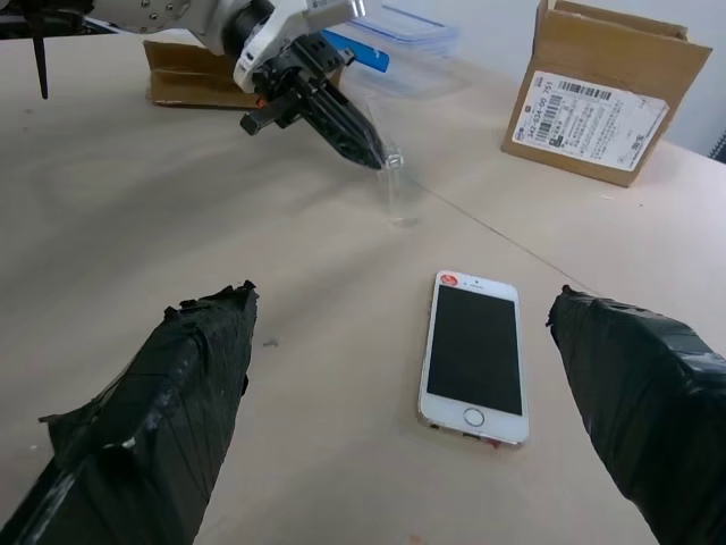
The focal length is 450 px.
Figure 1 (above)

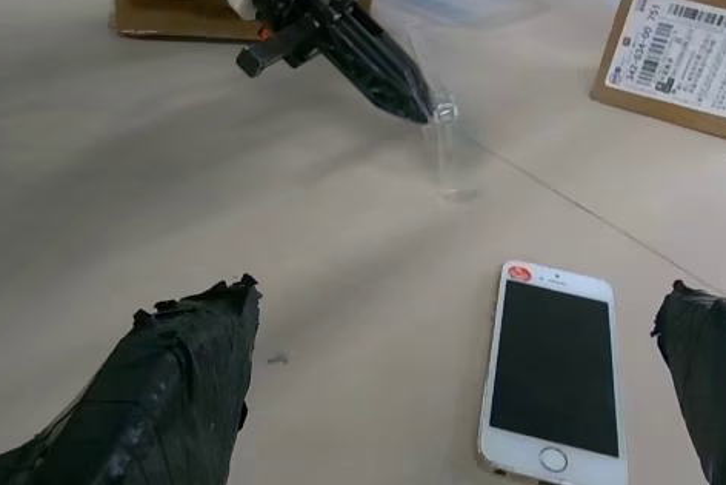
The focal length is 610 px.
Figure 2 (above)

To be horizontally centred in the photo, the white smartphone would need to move left.
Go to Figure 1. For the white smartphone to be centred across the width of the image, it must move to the left.
